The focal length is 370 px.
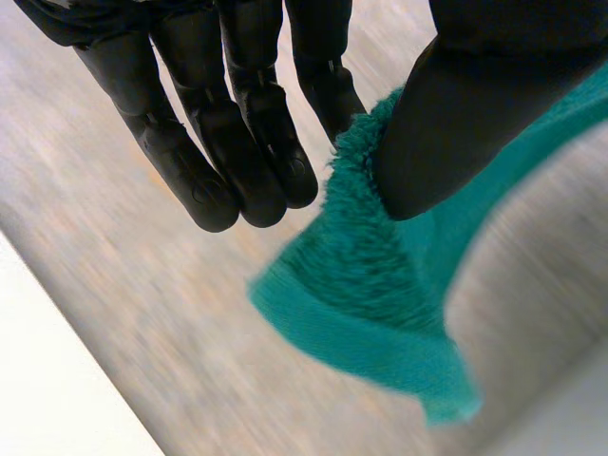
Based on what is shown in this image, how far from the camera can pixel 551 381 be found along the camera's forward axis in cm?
51.9

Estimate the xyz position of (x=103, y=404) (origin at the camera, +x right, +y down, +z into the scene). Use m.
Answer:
(-0.288, 0.247, 0.528)

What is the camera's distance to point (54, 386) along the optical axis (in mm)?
529

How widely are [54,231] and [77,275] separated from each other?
7.8 centimetres

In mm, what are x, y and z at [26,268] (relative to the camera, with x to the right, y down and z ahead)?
(-416, 56, 552)

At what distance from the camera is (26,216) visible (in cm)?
56.3

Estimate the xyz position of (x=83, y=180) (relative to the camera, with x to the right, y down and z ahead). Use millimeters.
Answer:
(-339, -77, 566)

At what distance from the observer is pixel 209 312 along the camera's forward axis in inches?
21.17

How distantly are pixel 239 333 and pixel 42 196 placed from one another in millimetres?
370

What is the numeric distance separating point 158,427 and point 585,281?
648mm

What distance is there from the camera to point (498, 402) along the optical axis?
1.691ft

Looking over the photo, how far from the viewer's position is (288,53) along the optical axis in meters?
0.596

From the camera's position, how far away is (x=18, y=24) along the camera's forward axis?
597mm

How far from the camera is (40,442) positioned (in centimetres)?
51.7

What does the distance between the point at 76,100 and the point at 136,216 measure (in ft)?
0.701

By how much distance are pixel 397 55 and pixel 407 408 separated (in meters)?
0.528

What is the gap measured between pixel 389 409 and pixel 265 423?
0.174 m

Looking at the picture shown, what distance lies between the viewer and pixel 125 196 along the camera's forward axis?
562 millimetres
